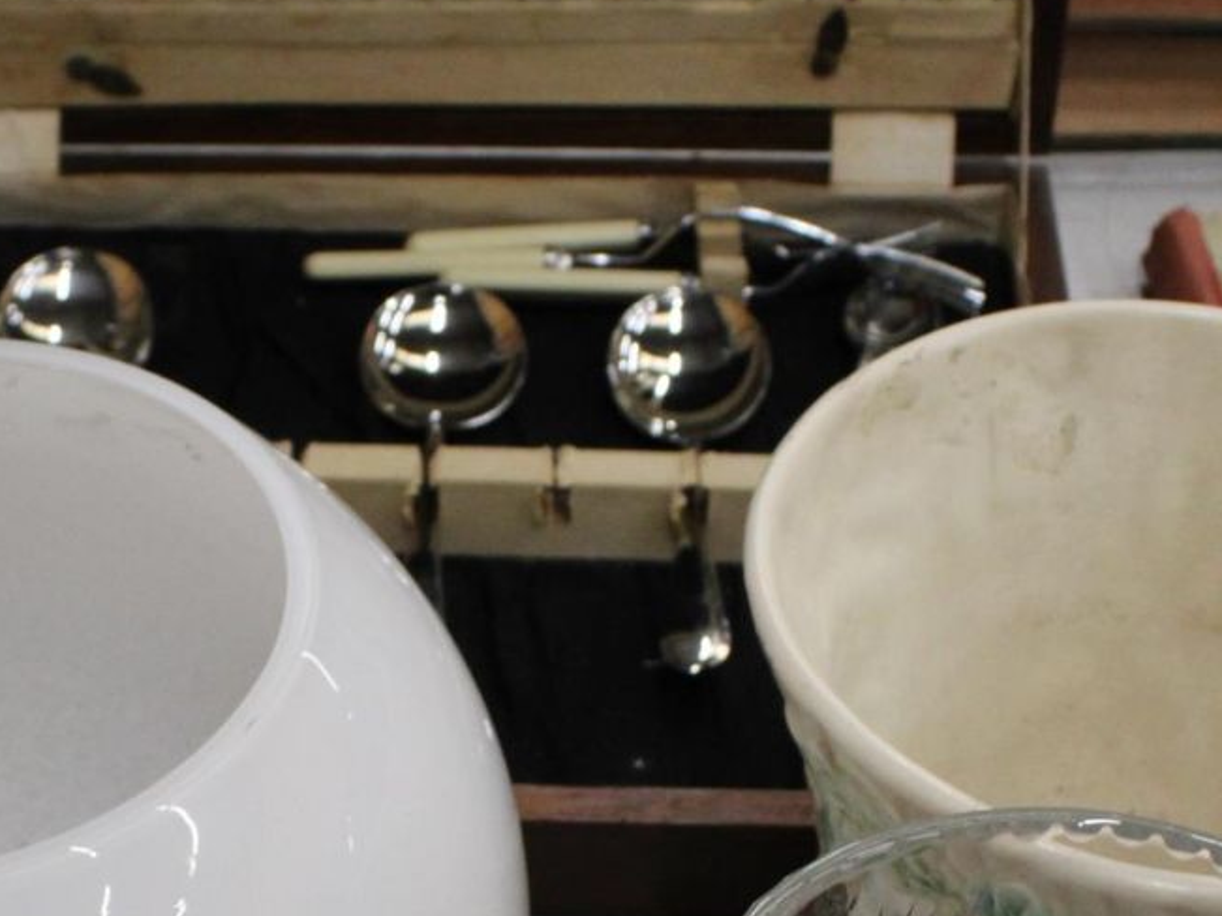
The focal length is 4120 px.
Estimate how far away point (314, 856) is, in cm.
87.0
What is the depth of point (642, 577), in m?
1.177
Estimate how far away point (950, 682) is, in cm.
101.2
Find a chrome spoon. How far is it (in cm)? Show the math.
Pixel: (691, 406)
Endpoints: (684, 284), (701, 669)
Size in pixels = sqrt((701 - 684)^2 + (669 - 284)^2) = 385 px
Physical size: about 11.4 cm
Distance = focal length * physical size / size in pixels = 4120 * 11.4 / 385 = 122.0 cm
